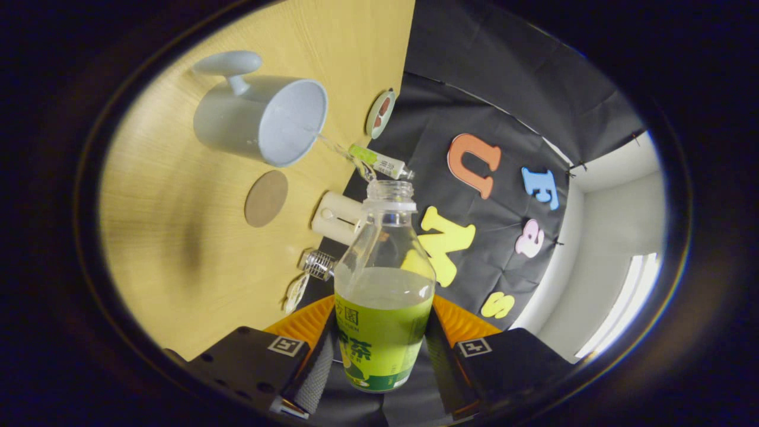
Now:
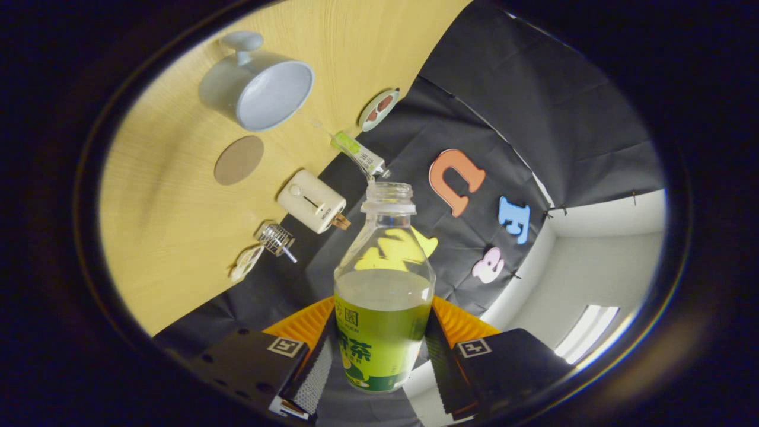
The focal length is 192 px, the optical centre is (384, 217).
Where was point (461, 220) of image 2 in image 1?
[491, 200]
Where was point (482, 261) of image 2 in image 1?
[522, 236]
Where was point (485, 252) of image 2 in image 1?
[523, 227]
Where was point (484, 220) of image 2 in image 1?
[513, 195]
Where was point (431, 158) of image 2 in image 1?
[445, 148]
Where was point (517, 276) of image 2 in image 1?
[559, 243]
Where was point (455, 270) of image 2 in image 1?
[499, 251]
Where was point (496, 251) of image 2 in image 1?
[533, 223]
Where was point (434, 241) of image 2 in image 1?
[471, 227]
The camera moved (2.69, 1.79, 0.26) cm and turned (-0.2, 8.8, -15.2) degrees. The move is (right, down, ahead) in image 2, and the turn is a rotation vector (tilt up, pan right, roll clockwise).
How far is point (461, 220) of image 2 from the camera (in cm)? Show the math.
Match in image 1: (491, 200)
Lens distortion: too large to triangulate
Depth by eye ~ 97.3 cm
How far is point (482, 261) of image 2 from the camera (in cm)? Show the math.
Match in image 1: (522, 236)
Lens distortion: too large to triangulate
Depth by eye ~ 102.4 cm
